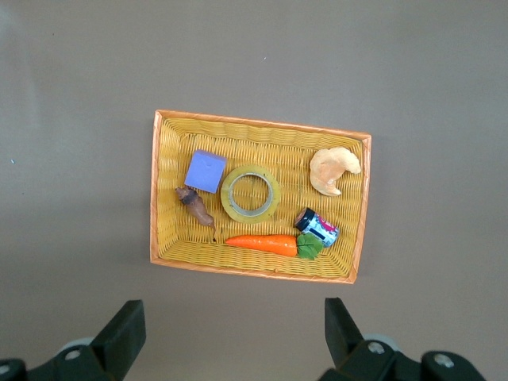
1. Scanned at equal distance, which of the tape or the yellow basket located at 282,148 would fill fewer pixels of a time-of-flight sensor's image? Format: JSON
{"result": "the tape"}
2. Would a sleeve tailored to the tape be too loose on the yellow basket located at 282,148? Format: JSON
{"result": "no"}
